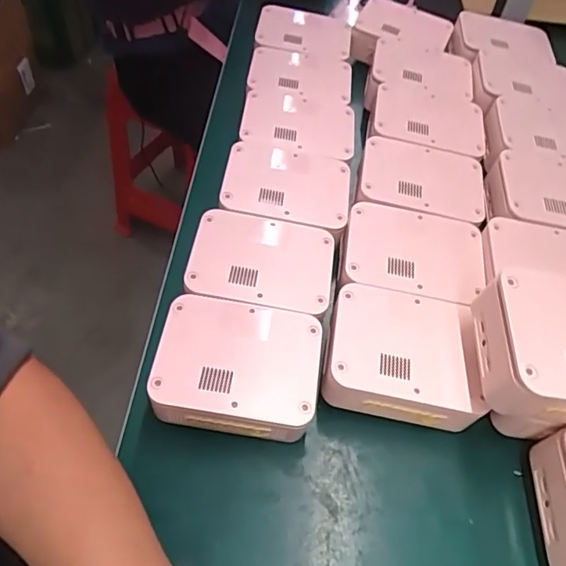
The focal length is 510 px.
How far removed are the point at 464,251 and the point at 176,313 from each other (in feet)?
0.884

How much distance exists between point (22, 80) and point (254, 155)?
4.615 ft

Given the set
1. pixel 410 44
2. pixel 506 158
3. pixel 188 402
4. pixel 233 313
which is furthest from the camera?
pixel 410 44

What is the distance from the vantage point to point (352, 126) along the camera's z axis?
57.7 centimetres

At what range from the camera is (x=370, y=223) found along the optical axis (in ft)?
1.583

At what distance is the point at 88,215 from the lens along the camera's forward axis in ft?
4.748

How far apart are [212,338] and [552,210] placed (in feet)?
1.128

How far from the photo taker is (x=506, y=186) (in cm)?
50.4

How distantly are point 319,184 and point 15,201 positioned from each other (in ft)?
4.555

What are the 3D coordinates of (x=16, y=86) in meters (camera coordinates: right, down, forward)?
(-0.834, -0.616, 1.592)

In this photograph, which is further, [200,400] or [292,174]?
[292,174]

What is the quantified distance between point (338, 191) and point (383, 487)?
0.272 meters

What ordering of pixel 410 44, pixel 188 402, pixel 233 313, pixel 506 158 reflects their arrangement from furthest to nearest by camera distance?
1. pixel 410 44
2. pixel 506 158
3. pixel 233 313
4. pixel 188 402

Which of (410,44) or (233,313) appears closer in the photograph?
(233,313)

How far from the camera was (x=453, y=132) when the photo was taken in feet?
1.838

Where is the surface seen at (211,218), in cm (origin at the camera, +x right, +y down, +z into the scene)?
(-6.7, -6.0, 47.7)

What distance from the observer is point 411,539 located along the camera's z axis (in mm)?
372

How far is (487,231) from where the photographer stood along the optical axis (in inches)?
18.68

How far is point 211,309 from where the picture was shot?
425 millimetres

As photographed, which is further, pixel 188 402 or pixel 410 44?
pixel 410 44

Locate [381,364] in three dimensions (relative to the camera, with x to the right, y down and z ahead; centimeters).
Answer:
(7.6, 6.3, 39.3)

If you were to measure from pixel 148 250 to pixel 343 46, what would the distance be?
2.842 feet

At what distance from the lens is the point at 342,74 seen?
24.71 inches
